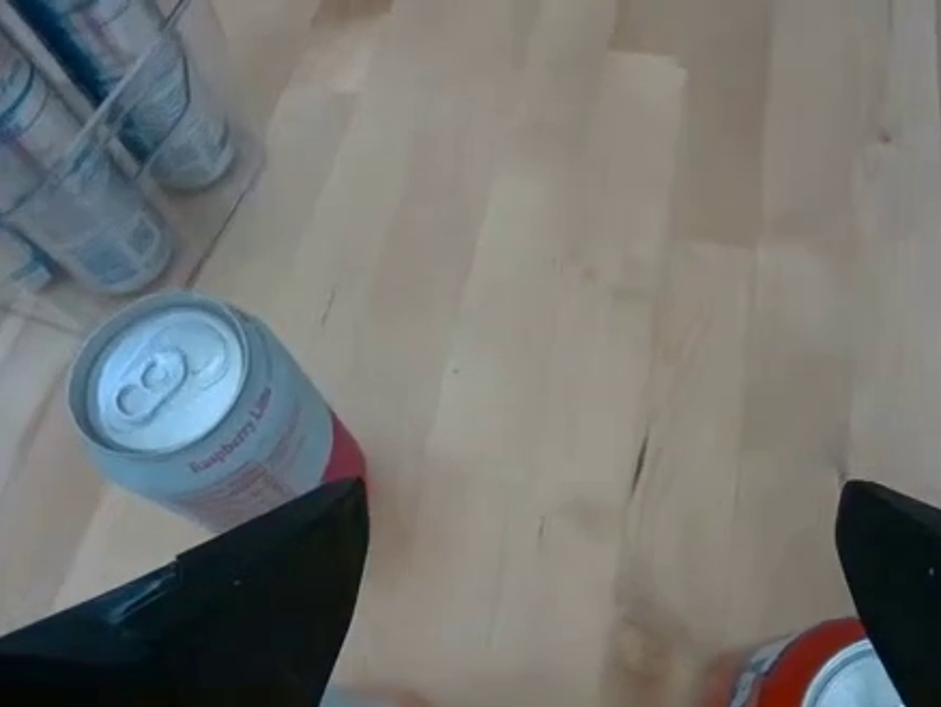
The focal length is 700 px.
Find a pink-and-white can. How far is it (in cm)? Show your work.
Position in the image: (192, 409)
Opposite edges: (121, 485), (293, 357)
Size in the image = sqrt((293 - 121)^2 + (485 - 357)^2) = 214 px
Real size: about 6.3 cm
Distance = focal length * real size / size in the image = 700 * 6.3 / 214 = 20.6 cm
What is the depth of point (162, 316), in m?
0.217
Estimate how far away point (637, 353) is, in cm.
33.6
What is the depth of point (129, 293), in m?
0.355
